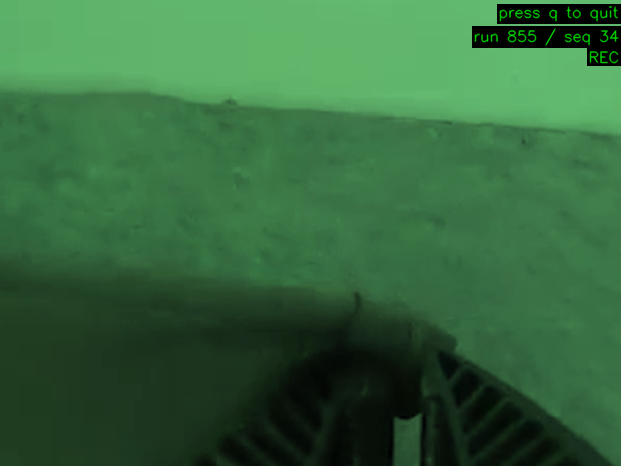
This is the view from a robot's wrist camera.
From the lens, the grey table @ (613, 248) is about 47.4 centimeters away.
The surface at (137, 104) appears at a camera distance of 46.6 centimeters.
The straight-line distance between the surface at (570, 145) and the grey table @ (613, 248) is 7.1 centimeters.
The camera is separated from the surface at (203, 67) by 49.6 centimeters.
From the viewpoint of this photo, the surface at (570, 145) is 51.2 centimeters away.
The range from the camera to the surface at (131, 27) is 47.2 centimeters.
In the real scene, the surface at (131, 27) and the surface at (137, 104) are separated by 3.9 centimeters, point to point.
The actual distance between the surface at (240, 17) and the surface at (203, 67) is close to 3.9 centimeters.
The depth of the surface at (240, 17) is 47.0 centimeters.
